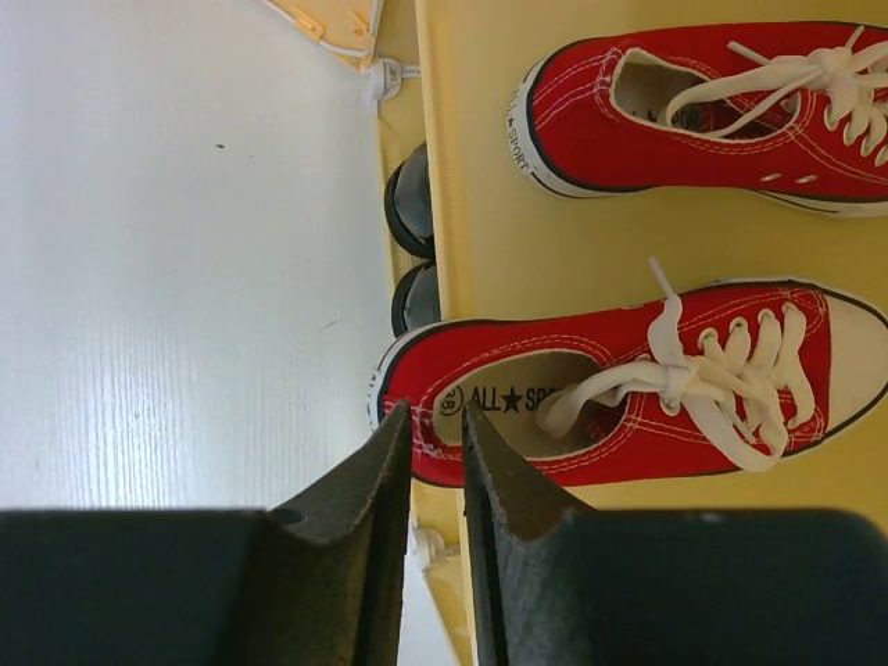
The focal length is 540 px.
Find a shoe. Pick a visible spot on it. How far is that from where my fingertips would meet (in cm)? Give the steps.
Where the fingertips would meet: pixel (434, 410), depth ≈ 14.9 cm
Shoe: pixel (731, 375), depth ≈ 20.6 cm
Forward = object depth - fingertip depth = 20.6 - 14.9 = 5.7 cm
Right of the fingertips ≈ 11.3 cm
Down from the fingertips ≈ -0.5 cm
Total distance = √(forward² + right² + down²) = √(5.7² + 11.3² + (-0.5)²) = 12.7 cm
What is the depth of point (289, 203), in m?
0.38
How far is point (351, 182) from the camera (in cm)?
38.5
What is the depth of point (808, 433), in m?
0.22
